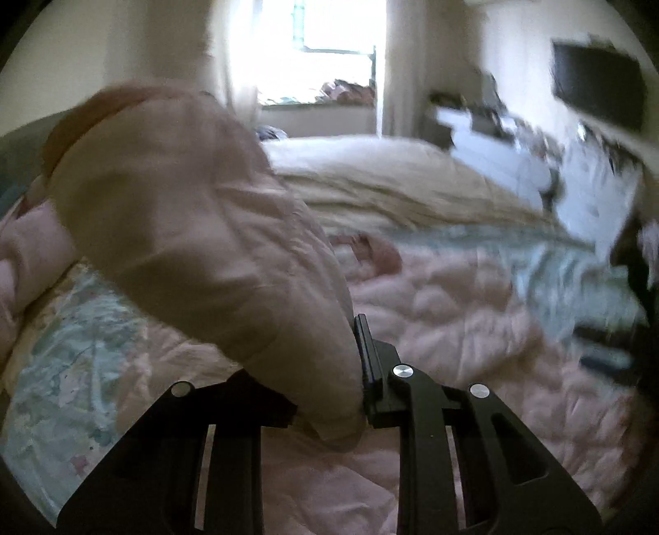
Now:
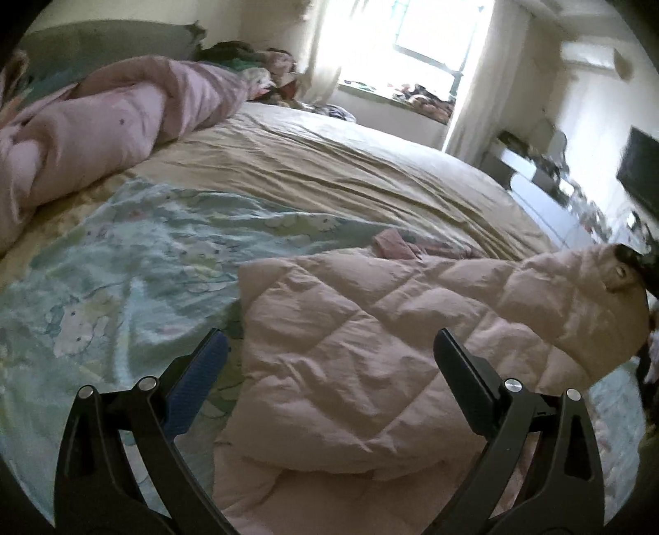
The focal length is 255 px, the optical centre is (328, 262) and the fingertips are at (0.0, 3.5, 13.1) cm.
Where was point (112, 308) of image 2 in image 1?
[88, 365]
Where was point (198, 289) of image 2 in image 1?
[136, 336]
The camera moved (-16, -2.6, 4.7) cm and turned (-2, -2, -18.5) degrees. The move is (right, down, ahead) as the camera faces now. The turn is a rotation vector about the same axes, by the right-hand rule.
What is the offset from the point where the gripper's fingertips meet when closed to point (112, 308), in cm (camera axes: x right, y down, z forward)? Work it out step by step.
In image 1: (88, 365)
Lens distortion: noticeable, but triangulation still works here
With the camera's turn undone = (88, 365) rotated by (2, 2, 18.5) degrees = (88, 275)
Disparity in y = 275 − 308 = -33 px
Pixels from centre = 275 − 262 = 13 px
Depth = (focal length × move down − pixels from centre × move ahead) / disparity = (255 × (-2.6) − 13 × 4.7) / (-33) = (-663 − 61.1) / (-33) = -724.1 / (-33) = 21.9 cm
Right of the camera ≈ -26.0 cm
Down from the camera ≈ 5.5 cm
Offset = (right, down, depth) − fingertips = (-26.0, 5.5, 21.9) − (0.0, 3.5, 13.1) = (-26.0, 2.0, 8.8) cm
If I closed now, would that point be between the fingertips? no
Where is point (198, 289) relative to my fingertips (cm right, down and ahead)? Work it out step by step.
In image 1: (136, 336)
Lens distortion: too large to triangulate
Estimated depth ≈ 27.0 cm
Right of the camera ≈ -15.3 cm
Down from the camera ≈ 3.2 cm
Offset = (right, down, depth) − fingertips = (-15.3, 3.2, 27.0) − (0.0, 3.5, 13.1) = (-15.3, -0.3, 13.9) cm
If I closed now, would that point be between the fingertips? no
